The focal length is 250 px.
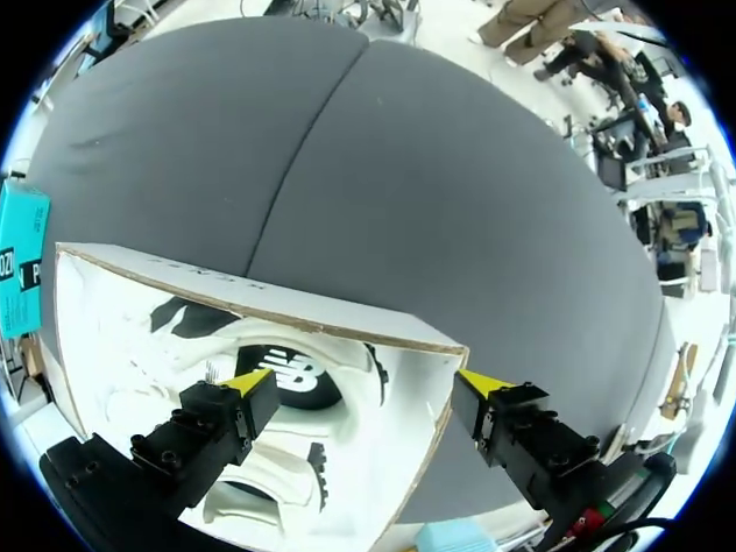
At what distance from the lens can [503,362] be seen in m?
0.249

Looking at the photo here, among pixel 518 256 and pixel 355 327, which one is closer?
pixel 355 327

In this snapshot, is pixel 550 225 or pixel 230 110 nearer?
pixel 230 110

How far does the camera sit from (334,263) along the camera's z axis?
21.8 cm

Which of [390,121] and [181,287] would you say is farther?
[390,121]

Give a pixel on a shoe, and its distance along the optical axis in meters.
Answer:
[285,381], 0.169 meters

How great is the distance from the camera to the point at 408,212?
0.741 feet

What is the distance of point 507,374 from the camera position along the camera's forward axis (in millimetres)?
251

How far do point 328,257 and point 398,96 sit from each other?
199 millimetres

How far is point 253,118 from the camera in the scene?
20.0 centimetres

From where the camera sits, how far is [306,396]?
171 mm

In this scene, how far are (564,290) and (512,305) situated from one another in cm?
10.7

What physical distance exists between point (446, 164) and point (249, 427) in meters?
0.266

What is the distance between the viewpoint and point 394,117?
0.724ft

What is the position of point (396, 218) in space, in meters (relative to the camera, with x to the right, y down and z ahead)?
(0.027, -0.054, 0.224)

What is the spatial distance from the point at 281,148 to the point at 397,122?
0.122m

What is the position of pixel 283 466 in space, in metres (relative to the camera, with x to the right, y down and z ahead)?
(-0.075, 0.167, 0.159)

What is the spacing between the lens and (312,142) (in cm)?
21.0
